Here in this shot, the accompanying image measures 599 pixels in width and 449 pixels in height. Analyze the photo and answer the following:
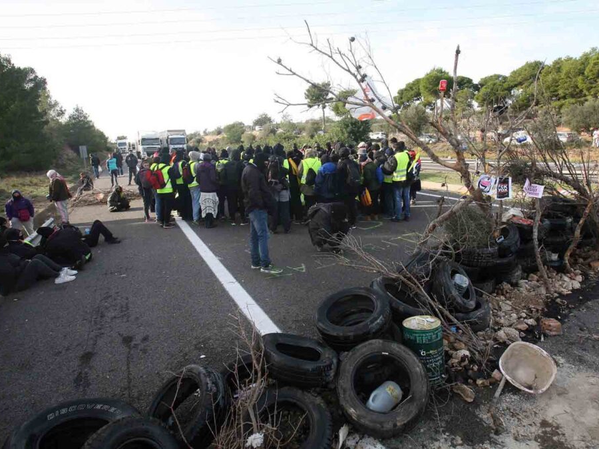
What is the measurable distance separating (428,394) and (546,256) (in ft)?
12.7

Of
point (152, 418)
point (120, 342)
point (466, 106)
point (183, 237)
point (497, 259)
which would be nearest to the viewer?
point (152, 418)

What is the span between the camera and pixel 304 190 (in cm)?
957

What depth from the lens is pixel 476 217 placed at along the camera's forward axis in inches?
235

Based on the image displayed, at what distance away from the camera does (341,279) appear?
5985 millimetres

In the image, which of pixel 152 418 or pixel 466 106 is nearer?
pixel 152 418

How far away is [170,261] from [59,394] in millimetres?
3855

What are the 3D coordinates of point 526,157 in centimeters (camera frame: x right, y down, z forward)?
(363, -106, 625)

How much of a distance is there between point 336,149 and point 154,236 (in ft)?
17.6

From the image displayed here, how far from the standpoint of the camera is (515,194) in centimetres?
663

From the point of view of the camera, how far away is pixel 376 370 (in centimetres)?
338

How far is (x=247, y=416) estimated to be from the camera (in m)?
2.94

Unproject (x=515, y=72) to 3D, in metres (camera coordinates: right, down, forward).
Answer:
(27.13, -19.06, 49.24)

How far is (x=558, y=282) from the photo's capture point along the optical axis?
5.43 m

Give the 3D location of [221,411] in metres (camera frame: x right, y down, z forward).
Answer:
(-0.57, 1.38, 2.99)

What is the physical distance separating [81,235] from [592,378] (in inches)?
308

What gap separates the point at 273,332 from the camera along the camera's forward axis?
4.07 meters

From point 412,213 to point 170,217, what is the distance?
21.0 ft

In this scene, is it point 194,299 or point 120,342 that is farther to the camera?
point 194,299

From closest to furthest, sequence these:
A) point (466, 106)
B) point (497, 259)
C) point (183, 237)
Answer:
point (497, 259)
point (466, 106)
point (183, 237)

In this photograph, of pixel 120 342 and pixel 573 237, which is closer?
pixel 120 342

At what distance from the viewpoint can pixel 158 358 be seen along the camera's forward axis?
4072 mm

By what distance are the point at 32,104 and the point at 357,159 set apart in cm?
2818
